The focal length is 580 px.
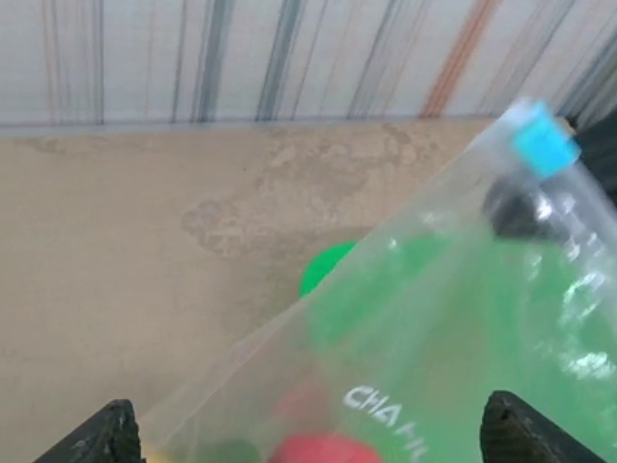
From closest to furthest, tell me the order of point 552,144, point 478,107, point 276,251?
point 552,144 → point 276,251 → point 478,107

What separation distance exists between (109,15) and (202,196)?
0.21m

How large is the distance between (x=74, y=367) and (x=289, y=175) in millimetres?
331

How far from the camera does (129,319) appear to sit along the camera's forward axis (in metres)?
0.53

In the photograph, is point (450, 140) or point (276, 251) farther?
point (450, 140)

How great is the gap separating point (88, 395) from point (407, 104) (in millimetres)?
587

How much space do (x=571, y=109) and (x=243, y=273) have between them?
68.1 centimetres

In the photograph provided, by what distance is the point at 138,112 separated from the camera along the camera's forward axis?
2.300 feet

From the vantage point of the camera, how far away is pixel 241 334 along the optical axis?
548 millimetres

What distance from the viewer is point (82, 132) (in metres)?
0.66

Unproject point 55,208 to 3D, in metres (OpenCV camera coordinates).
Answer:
(-0.257, -0.023, 0.582)

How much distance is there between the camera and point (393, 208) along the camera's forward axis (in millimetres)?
710

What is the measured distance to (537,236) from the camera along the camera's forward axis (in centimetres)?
14.2

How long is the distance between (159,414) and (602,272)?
1.339 ft

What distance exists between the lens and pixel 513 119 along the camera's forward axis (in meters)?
0.13

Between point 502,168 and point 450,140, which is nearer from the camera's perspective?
point 502,168

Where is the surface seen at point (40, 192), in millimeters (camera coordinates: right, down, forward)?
(-277, -41, 591)

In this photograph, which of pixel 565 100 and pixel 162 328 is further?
pixel 565 100

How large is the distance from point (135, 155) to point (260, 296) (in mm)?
226

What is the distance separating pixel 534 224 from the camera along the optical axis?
0.460 feet

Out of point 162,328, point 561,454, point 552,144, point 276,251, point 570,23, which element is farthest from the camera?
point 570,23

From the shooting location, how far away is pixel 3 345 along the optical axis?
0.48 metres

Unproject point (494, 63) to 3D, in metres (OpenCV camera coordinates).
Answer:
(0.270, -0.244, 0.835)
